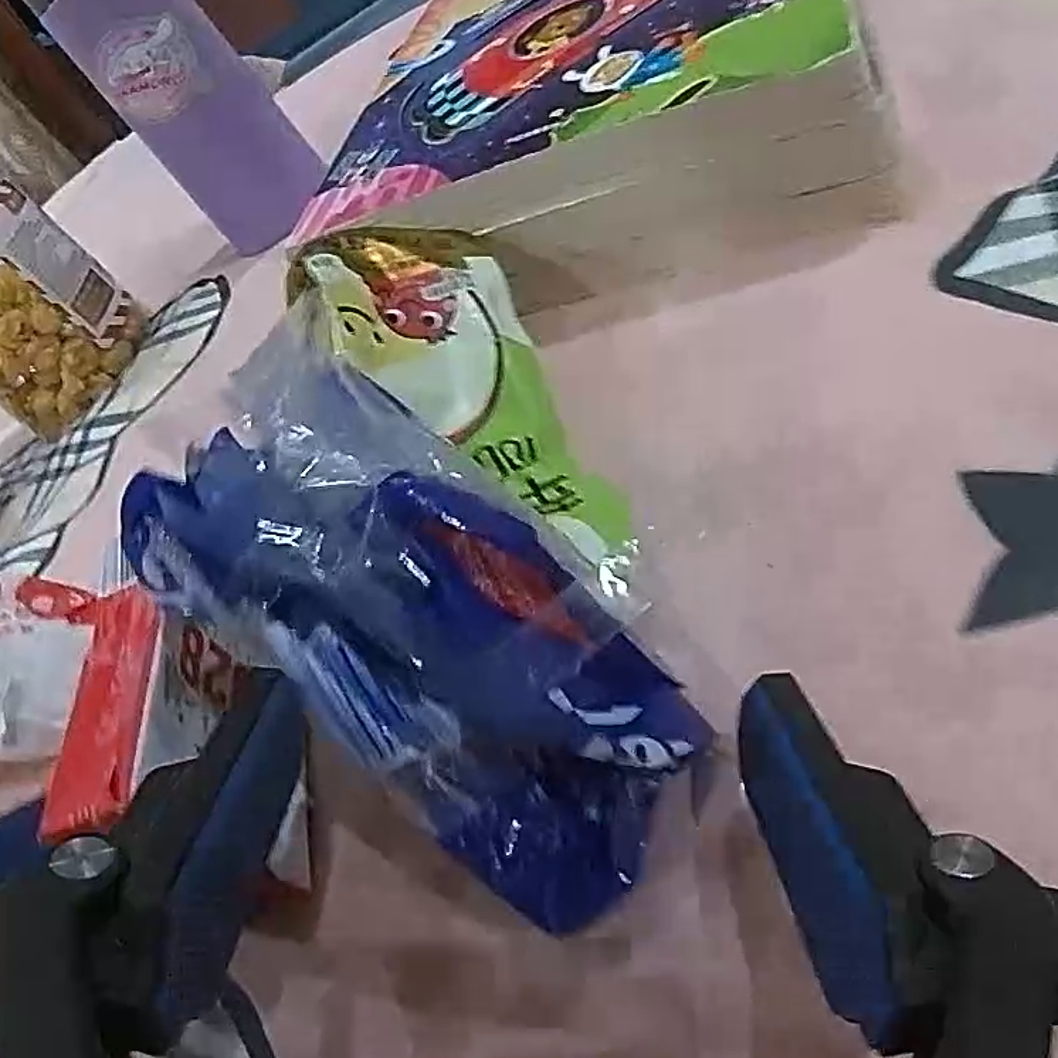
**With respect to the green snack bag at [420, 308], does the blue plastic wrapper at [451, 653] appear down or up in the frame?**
Down.

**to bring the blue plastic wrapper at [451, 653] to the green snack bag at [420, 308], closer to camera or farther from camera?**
Farther.

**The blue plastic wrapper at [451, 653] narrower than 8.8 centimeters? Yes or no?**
Yes.

